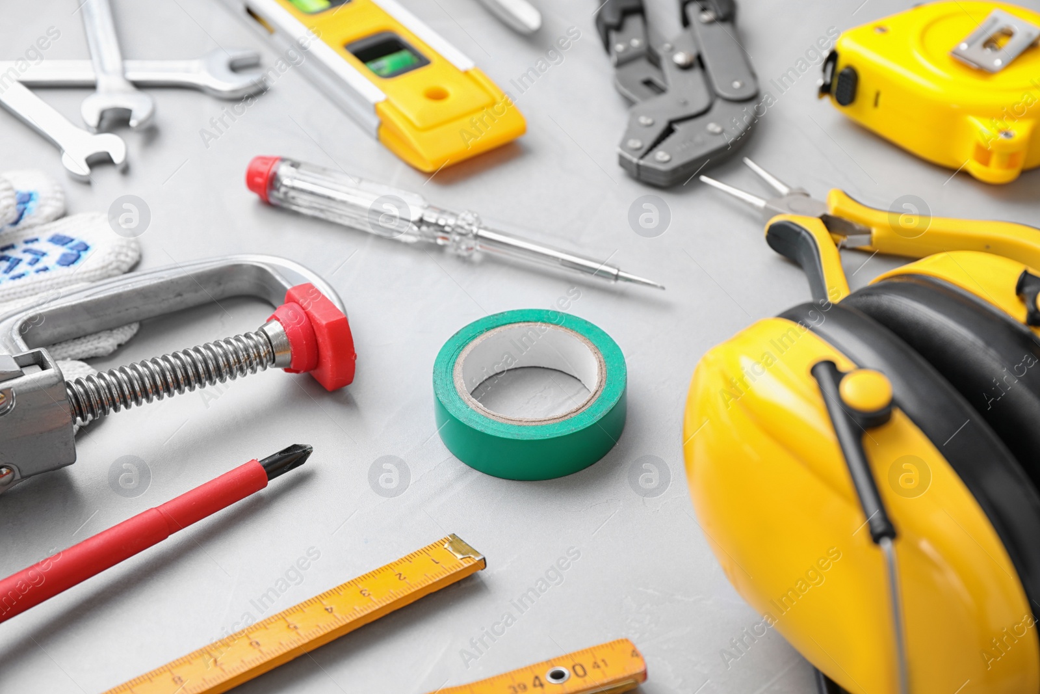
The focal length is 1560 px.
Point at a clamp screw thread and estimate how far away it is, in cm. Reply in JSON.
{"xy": [168, 374], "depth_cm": 52.6}
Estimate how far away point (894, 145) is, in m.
0.660
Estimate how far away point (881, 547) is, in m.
0.396
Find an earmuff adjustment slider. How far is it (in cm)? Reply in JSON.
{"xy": [854, 444], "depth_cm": 39.8}
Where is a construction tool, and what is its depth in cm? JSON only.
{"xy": [405, 215], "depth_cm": 62.0}
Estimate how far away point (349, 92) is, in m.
0.673
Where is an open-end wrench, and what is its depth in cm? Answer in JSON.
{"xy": [158, 73], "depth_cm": 70.3}
